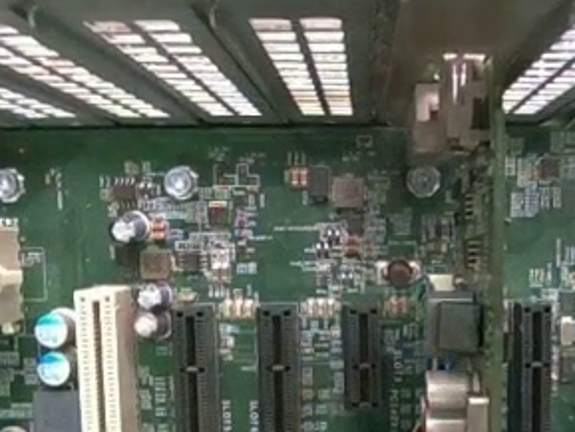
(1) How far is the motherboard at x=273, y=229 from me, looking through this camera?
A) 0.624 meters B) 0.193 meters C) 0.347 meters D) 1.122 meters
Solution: B
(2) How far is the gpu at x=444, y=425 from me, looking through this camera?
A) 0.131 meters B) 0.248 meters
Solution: A
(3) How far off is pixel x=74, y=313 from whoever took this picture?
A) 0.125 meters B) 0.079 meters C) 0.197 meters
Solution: C
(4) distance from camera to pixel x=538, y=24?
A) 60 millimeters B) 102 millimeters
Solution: B
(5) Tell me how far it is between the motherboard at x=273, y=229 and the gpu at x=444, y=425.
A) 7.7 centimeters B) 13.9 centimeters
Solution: A
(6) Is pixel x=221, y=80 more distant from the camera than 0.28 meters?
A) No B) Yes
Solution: A
